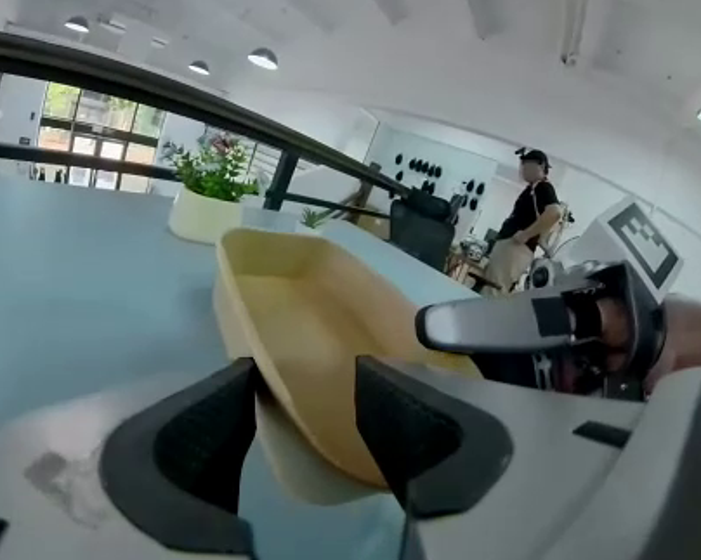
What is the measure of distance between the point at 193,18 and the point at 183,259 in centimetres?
621.6

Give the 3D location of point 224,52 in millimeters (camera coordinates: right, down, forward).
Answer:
(-2659, -5061, 4041)

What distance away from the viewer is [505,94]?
274.0 centimetres

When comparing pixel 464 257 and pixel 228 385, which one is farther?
pixel 464 257

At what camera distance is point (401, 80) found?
3321mm

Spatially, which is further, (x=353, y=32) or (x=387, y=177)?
(x=353, y=32)

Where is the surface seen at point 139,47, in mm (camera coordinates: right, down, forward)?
(-4178, -4674, 2925)

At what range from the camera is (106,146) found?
3.794 m

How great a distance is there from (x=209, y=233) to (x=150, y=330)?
0.218 metres

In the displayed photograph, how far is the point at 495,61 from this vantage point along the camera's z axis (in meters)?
2.660

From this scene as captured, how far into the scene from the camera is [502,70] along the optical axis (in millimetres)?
2659

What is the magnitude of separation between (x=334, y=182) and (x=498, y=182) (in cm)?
356.3

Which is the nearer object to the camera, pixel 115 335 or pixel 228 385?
pixel 228 385

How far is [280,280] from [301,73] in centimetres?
559.2

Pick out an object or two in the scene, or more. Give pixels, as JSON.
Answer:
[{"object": "person", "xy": [530, 224]}]

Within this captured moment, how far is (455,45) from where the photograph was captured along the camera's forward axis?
111.03 inches

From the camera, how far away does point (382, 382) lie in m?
0.087

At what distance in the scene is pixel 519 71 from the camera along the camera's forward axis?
2.562 meters
